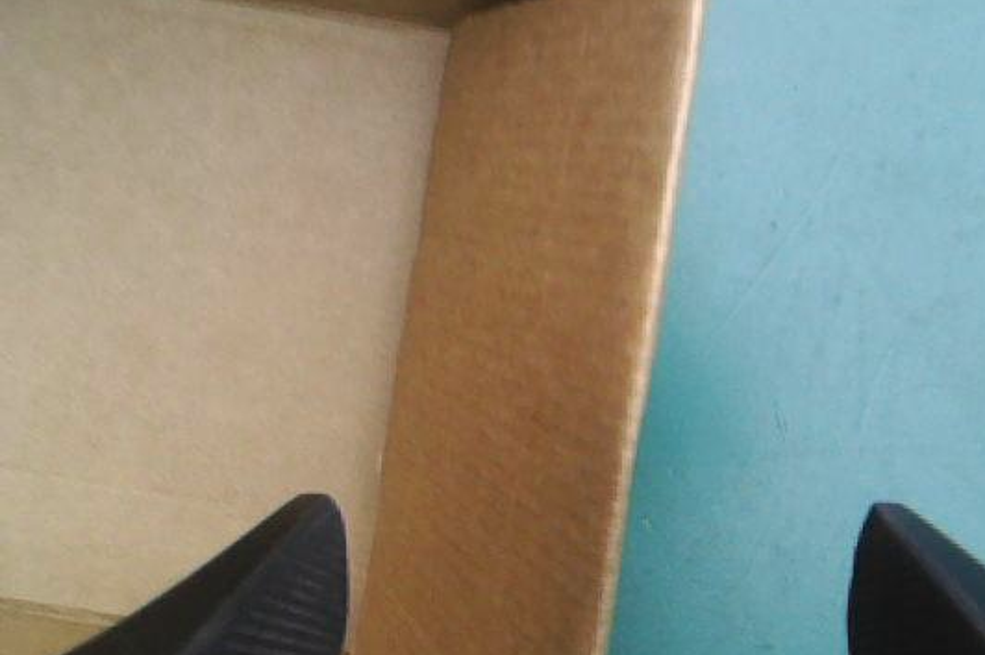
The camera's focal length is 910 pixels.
Align with the box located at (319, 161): left or right?

left

Tell me how far into the scene the box sits, measured from the camera. Measure in cm. Digits only.

25.2

vertical distance from gripper axis to the box (gripper frame), in cm?

up by 2.6

